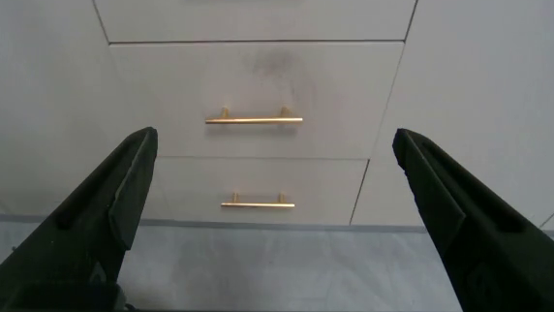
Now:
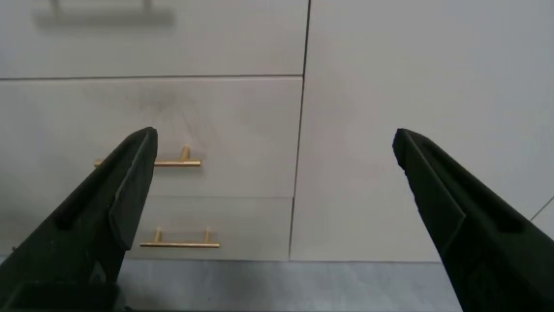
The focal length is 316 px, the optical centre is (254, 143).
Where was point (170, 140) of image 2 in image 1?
[273, 100]
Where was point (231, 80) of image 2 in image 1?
[341, 44]
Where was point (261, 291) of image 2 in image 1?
[320, 255]
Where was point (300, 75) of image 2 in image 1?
[402, 40]
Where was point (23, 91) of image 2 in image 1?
[155, 54]
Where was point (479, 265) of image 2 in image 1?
on the gripper
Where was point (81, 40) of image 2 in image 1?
[221, 6]
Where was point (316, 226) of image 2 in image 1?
[381, 189]
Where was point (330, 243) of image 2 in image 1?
[390, 208]
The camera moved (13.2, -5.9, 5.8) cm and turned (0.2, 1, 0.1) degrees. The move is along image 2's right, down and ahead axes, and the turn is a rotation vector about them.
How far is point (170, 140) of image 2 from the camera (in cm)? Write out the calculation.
In image 1: (273, 100)
Lens distortion: small
Corrected for the turn = (273, 100) rotated by (-0.2, -1, -0.1) degrees = (267, 101)
Shift in x = 267 - 170 = 97 px
Pixels from centre = 267 - 254 = 13 px
Depth = (focal length * move right - pixels from centre * move ahead) / shift = (316 * 13.2 - 13 * 5.8) / 97 = (4171.2 - 75.4) / 97 = 4095.8 / 97 = 42.2 cm
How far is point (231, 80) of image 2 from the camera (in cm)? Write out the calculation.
In image 1: (341, 44)
Lens distortion: small
Corrected for the turn = (341, 44) rotated by (-0.2, -1, -0.1) degrees = (335, 46)
Shift in x = 335 - 231 = 104 px
Pixels from centre = 335 - 254 = 81 px
Depth = (focal length * move right - pixels from centre * move ahead) / shift = (316 * 13.2 - 81 * 5.8) / 104 = (4171.2 - 469.8) / 104 = 3701.4 / 104 = 35.6 cm
